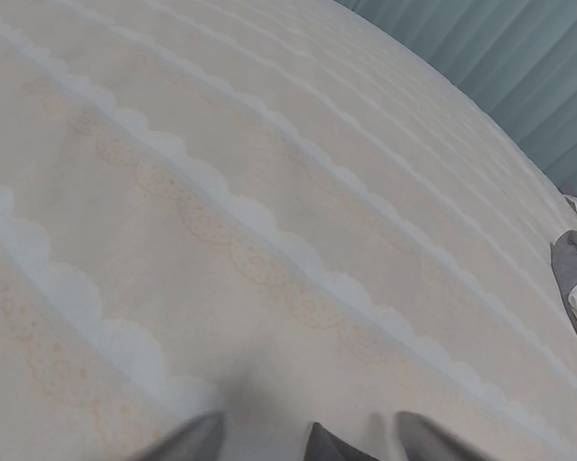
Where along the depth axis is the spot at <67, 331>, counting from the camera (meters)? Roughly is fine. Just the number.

0.07

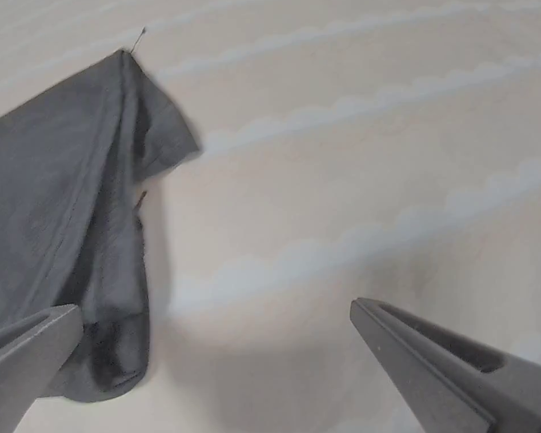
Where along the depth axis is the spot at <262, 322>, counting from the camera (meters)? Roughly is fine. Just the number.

0.12

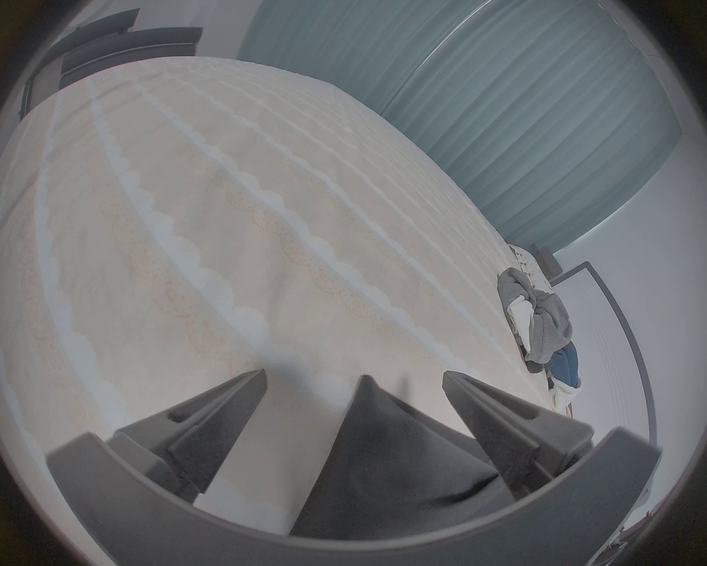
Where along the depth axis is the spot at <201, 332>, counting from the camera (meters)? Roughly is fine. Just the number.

0.07

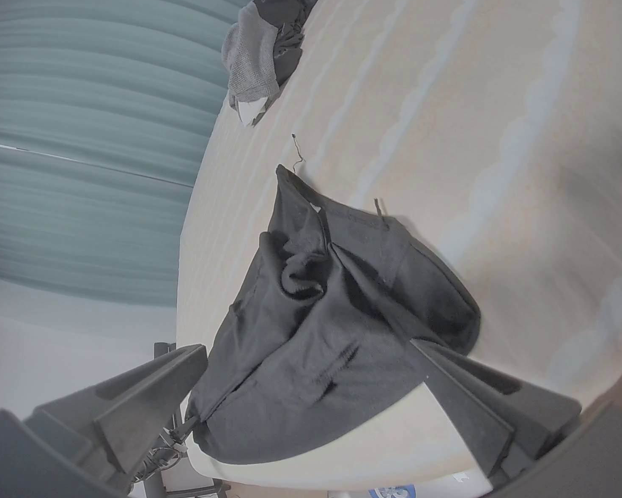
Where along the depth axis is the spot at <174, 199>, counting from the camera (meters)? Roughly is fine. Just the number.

1.57

